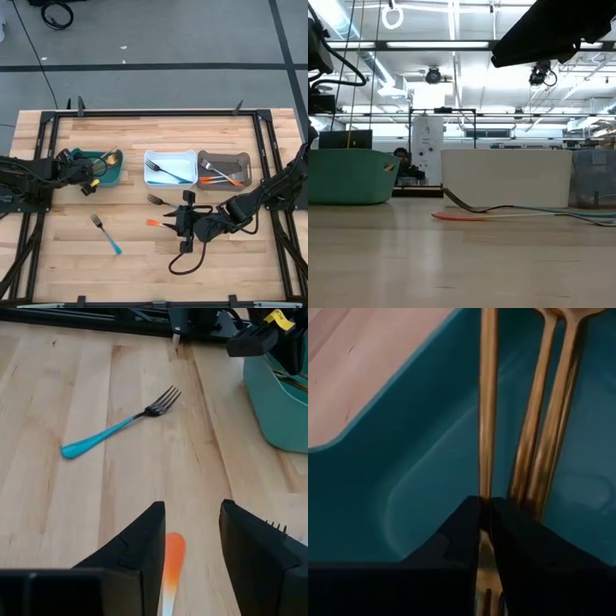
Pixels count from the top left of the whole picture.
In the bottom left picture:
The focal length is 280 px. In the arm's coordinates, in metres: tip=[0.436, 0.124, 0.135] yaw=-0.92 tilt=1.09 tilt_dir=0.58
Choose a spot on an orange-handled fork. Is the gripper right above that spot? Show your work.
Orange-handled fork: pixel (173, 556)
Spot straight below the gripper: (156, 608)
Error right in the image ≈ 0.014 m
Error up in the image ≈ 0.043 m
Image right, in the arm's axes = (cos(yaw), sin(yaw)) = (cos(-0.92), sin(-0.92)) = (0.606, -0.796)
Image up, in the arm's axes = (-sin(yaw), cos(yaw)) = (0.796, 0.606)
Move = error right · image right + error up · image up = 0.014 · (0.606, -0.796) + 0.043 · (0.796, 0.606) = (0.043, 0.015) m
New position = tip + move = (0.436, 0.124) + (0.043, 0.015) = (0.479, 0.139) m
Length of the move = √(0.043² + 0.015²) = 0.046 m
Lined up (within 0.02 m)? 0.046 ≥ 0.02, so no
